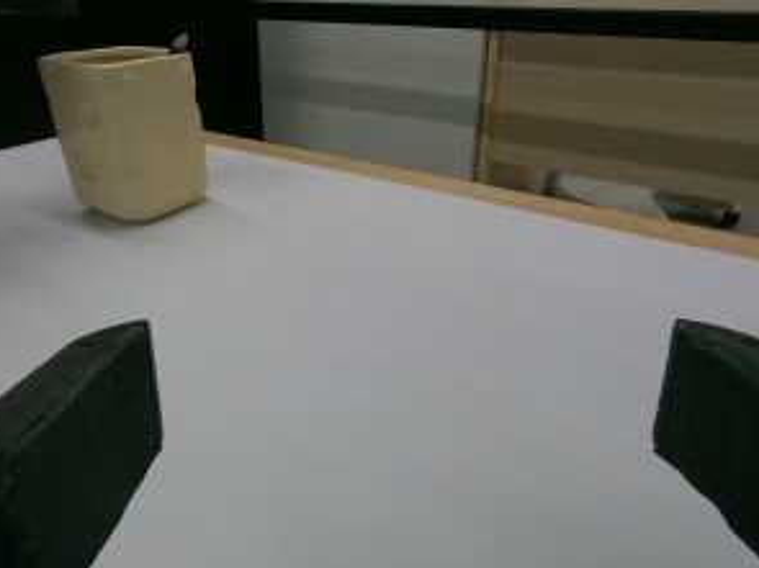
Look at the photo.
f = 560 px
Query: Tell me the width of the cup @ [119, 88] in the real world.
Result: That'd be about 96 mm.
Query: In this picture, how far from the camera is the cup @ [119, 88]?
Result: 356 mm or so.
